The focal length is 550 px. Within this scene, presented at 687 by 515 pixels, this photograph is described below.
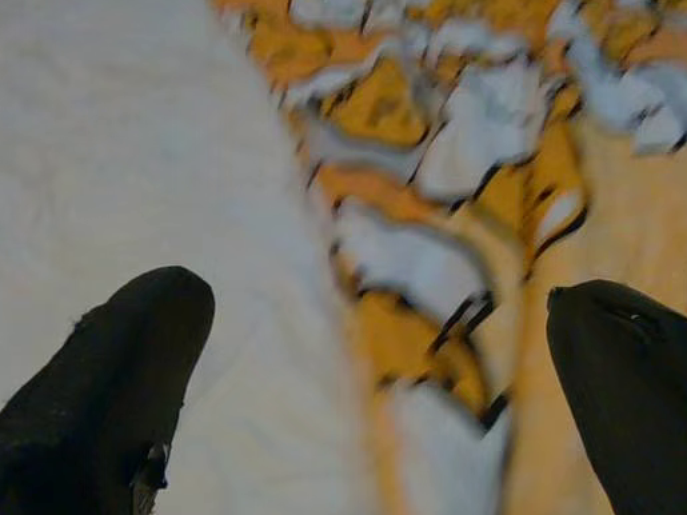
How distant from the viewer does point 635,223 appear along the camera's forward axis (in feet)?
1.11

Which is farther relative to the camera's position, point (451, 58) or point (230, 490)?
point (451, 58)

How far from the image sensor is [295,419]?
28.8cm

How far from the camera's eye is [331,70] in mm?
563

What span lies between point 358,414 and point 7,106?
1.729 feet

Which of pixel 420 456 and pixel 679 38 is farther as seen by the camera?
pixel 679 38

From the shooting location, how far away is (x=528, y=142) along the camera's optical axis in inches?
15.73

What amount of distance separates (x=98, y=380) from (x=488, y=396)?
0.807 feet

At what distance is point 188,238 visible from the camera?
0.40m

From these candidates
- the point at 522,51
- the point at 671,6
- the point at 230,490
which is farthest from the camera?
the point at 671,6

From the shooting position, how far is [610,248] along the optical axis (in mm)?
327

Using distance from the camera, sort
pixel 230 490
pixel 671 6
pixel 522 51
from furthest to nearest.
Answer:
pixel 671 6
pixel 522 51
pixel 230 490

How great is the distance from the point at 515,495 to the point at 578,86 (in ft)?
1.08

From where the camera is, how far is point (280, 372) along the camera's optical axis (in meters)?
0.31

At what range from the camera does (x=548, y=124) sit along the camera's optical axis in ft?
1.34

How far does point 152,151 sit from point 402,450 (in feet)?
1.15

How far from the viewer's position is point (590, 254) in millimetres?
324

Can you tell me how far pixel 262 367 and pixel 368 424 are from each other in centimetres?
7.0

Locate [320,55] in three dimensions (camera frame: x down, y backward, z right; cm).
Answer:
(-21.5, -58.7, -2.4)

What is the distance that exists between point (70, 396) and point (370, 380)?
0.25 m

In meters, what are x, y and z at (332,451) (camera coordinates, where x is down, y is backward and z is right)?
(0.097, -0.275, -0.005)

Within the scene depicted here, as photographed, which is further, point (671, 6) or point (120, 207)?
point (671, 6)

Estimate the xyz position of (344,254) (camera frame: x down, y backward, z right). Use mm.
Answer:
(-2, -371, 1)
